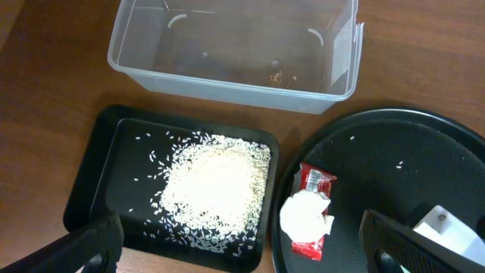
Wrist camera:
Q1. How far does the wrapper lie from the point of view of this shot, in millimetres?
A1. ~328 mm.

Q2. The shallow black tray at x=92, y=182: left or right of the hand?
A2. Left.

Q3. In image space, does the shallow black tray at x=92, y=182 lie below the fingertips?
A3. No.

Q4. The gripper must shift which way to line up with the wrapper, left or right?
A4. Right.

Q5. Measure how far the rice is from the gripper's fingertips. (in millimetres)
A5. ~279 mm.

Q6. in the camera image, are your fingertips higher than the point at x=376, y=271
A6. Yes.

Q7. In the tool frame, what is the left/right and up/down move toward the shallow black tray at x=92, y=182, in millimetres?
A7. Left 224 mm, down 148 mm.

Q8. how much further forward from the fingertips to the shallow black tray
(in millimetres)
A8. ~224 mm.

